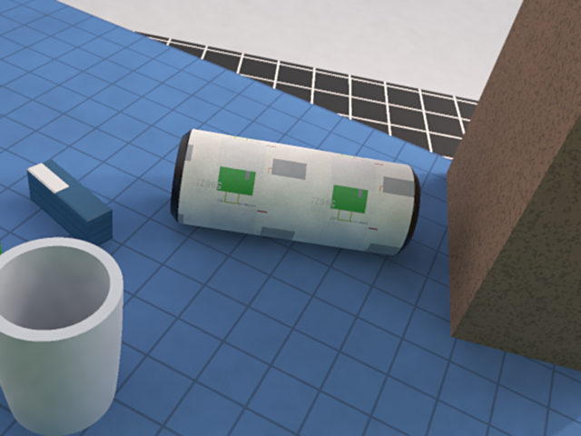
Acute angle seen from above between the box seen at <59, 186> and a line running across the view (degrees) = 40
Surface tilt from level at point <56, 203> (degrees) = 90
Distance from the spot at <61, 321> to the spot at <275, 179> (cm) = 12.7
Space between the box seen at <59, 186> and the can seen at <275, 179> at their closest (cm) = 3.0
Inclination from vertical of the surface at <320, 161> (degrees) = 87
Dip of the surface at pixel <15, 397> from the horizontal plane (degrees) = 87
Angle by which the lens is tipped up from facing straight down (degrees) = 49
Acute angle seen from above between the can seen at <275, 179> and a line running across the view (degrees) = 1
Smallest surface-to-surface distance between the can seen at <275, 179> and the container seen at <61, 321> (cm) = 8.0
